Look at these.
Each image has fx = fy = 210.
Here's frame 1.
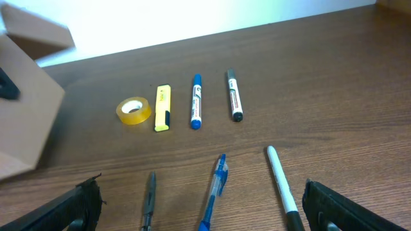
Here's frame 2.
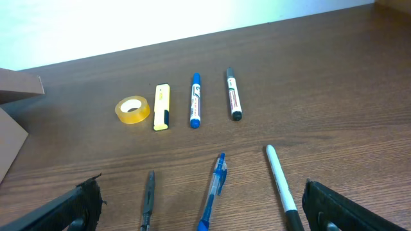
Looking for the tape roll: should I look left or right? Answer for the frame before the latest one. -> Left.
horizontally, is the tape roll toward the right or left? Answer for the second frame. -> Left.
